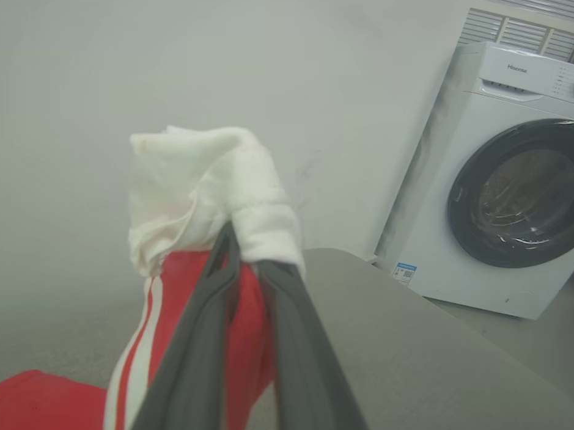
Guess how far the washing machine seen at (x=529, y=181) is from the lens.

47.6in

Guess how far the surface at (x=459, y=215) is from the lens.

46.6in

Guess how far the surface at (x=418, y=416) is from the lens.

12.8in

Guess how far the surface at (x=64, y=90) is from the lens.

14.3in

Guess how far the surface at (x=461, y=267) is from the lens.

52.0in

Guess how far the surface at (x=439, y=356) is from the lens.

16.6in

